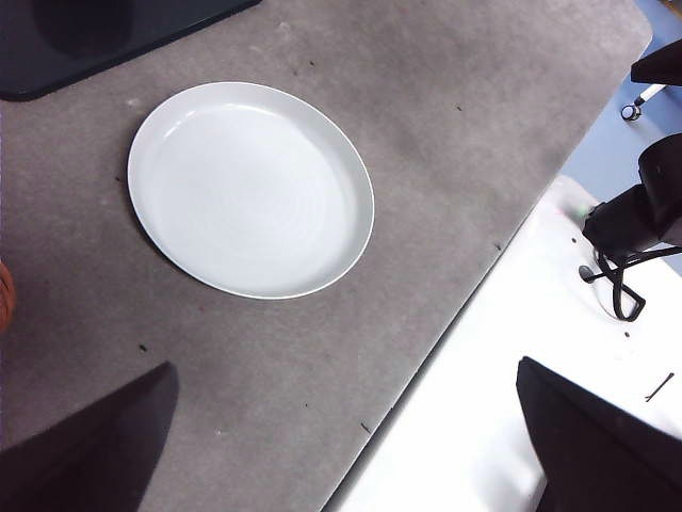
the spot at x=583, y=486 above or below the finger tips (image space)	Below.
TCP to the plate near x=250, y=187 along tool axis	27.3 centimetres.
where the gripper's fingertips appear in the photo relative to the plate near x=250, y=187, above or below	Below.
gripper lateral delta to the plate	7.9 centimetres left.
